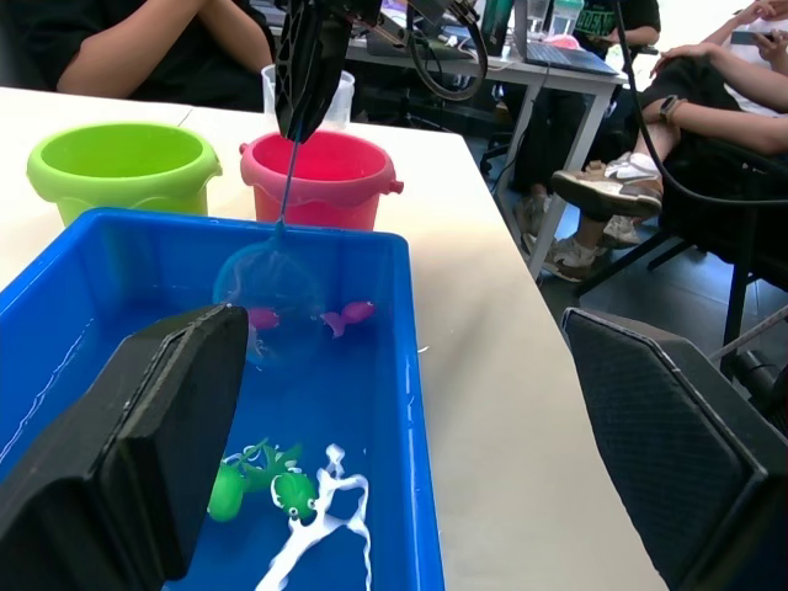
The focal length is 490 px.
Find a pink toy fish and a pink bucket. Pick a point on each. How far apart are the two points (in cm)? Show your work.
Pink toy fish: pixel (357, 313), depth ≈ 32.5 cm
Pink bucket: pixel (346, 160), depth ≈ 40.6 cm
Gap across the image ≈ 12.6 cm
Depth gap = 40.6 - 32.5 = 8.1 cm
Straight-line distance = √(gap across the image² + depth gap²) = √(12.6² + 8.1²) = 15.0 cm
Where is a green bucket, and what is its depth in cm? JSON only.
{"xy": [91, 156], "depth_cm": 35.5}
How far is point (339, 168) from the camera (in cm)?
41.0
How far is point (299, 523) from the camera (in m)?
0.211
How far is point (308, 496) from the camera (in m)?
0.216
